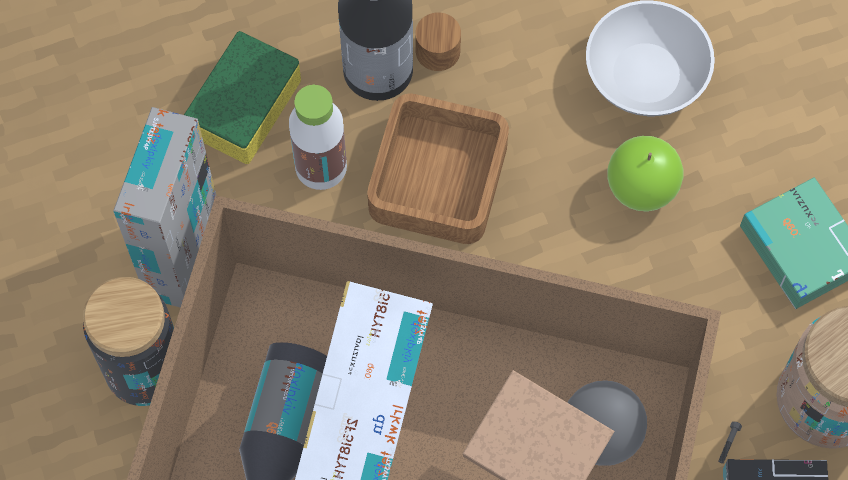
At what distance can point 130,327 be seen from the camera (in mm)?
1484

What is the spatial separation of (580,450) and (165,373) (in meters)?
0.32

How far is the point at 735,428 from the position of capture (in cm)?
158.8

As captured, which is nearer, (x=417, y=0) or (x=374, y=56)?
(x=374, y=56)

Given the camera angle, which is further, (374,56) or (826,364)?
(374,56)

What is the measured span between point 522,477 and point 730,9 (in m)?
0.51

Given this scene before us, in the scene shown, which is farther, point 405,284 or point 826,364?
point 405,284

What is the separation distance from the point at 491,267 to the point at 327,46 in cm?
31.2

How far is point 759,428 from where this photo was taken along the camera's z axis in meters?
1.59

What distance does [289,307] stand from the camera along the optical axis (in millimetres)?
1630

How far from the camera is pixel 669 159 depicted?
1625mm

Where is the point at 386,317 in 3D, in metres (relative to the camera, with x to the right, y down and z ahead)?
(-0.028, 0.058, 1.488)

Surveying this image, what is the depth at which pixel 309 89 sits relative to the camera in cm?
157.1

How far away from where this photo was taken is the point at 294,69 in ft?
5.50

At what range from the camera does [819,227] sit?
1.63 m

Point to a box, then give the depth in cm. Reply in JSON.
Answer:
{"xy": [166, 202], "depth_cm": 146.6}

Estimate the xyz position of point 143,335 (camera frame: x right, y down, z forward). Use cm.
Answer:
(-21.0, 7.2, 148.2)

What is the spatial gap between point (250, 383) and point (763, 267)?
43.6cm

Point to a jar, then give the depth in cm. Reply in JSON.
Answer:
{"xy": [128, 336], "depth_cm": 148.2}
